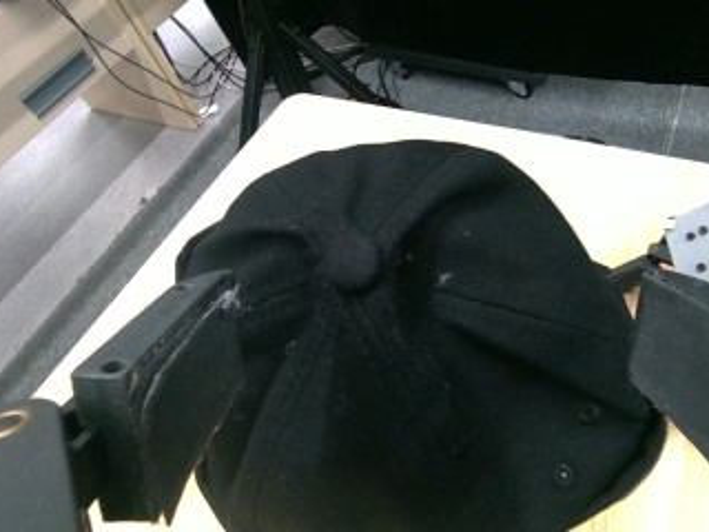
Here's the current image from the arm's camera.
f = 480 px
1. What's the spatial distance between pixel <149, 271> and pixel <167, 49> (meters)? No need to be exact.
1.42 meters.
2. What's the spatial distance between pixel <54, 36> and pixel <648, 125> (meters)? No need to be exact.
1.53 meters.
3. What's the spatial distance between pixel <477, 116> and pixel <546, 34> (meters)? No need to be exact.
0.29 meters.
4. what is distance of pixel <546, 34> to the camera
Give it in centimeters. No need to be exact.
117 centimeters.
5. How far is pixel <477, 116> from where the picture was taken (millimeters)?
1397 millimeters.
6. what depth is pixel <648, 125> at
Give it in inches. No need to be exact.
48 inches.
